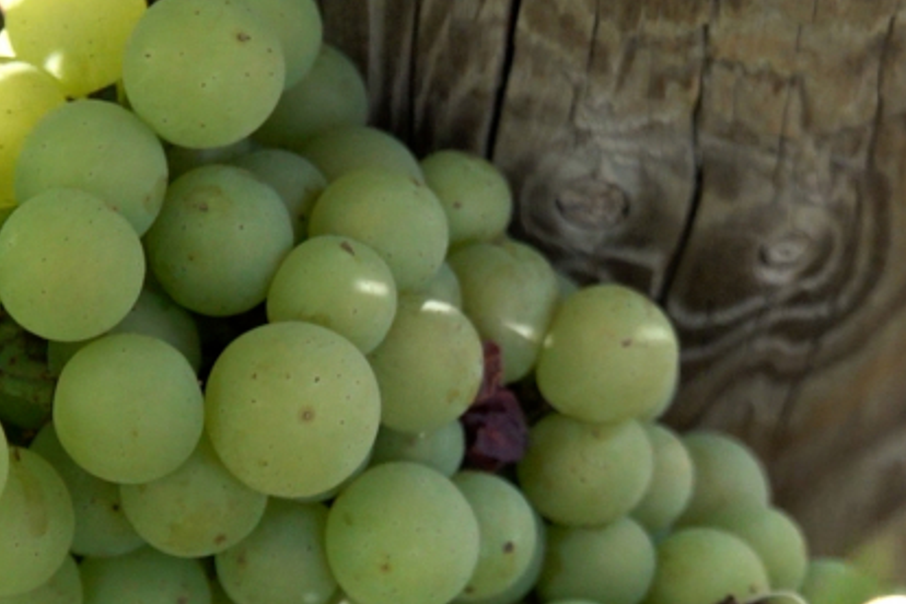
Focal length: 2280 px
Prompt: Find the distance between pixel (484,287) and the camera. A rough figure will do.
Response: 215 mm

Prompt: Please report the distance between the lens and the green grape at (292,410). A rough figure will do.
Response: 186 mm

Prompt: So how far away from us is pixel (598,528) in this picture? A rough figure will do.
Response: 218 mm

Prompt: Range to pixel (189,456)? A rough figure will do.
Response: 192 mm

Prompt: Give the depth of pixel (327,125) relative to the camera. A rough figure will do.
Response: 217 mm

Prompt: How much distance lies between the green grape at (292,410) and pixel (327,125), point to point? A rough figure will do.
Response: 42 mm

